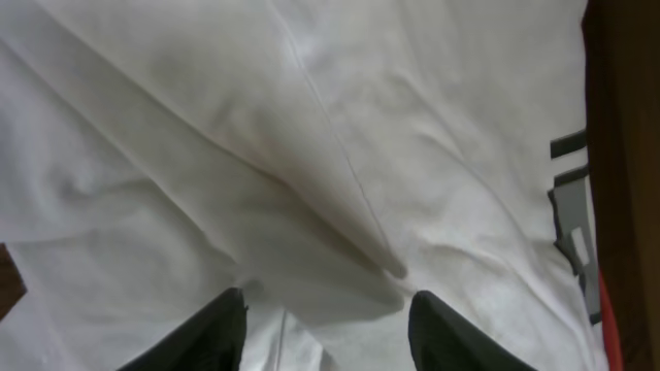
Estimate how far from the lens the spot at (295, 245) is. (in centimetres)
10.5 cm.
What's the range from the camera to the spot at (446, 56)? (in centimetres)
12.9 cm.
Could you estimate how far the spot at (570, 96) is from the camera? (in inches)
6.2 in.
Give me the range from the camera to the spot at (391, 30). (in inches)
4.6 in.
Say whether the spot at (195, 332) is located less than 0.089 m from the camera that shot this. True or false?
True.
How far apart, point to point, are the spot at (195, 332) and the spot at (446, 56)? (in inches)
4.9 in.
